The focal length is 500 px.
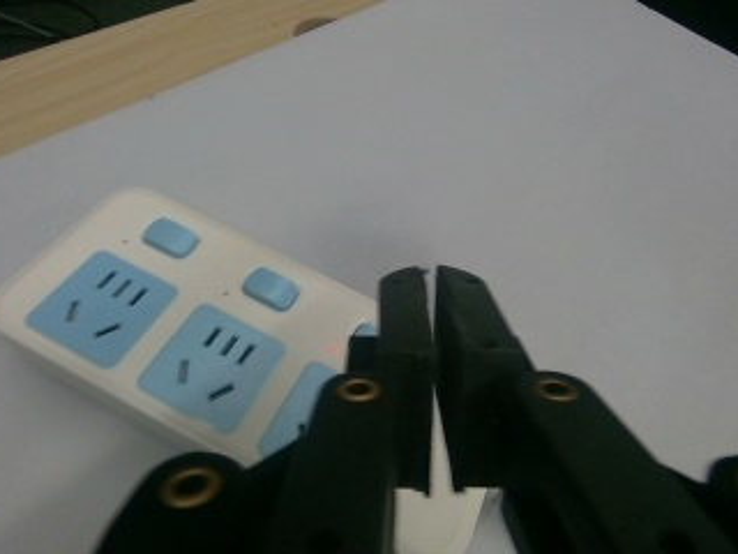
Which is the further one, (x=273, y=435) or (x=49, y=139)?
(x=49, y=139)

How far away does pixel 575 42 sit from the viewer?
36.3 cm

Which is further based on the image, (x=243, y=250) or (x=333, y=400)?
(x=243, y=250)

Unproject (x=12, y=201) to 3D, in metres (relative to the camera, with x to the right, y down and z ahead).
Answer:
(-0.152, -0.032, 0.217)

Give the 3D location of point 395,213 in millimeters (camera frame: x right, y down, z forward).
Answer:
(13, -31, 247)

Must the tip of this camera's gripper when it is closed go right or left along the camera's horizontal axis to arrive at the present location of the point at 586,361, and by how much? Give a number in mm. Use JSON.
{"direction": "right", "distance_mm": 83}

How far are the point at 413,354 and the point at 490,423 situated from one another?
0.017m

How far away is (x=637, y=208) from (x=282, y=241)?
0.197m

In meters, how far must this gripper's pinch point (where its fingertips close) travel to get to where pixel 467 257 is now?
0.131

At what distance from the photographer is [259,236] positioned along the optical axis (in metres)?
0.227

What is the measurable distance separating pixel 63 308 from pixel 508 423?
14.9cm

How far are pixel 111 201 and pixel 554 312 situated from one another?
0.191 m

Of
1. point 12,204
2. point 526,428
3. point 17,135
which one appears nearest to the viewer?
point 526,428

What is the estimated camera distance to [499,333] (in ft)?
0.273

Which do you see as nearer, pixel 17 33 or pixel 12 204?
pixel 12 204

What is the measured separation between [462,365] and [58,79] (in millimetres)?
315

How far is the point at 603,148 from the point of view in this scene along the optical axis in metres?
0.300

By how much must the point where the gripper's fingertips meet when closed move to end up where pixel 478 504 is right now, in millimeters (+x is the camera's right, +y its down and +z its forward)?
(20, 61, 37)

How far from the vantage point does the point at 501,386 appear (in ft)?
0.253

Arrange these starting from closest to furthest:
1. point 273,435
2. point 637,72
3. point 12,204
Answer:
point 273,435 → point 12,204 → point 637,72

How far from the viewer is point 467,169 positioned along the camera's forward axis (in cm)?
27.2

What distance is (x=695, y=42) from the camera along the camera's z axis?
1.285 ft

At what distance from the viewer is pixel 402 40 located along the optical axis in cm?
33.0

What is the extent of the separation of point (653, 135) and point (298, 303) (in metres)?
0.270

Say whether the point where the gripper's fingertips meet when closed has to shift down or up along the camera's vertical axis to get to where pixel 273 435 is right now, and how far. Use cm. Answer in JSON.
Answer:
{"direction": "down", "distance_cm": 4.0}

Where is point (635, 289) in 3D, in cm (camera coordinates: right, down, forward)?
(13.2, 0.6, 24.4)

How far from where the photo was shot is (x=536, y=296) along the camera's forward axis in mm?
232
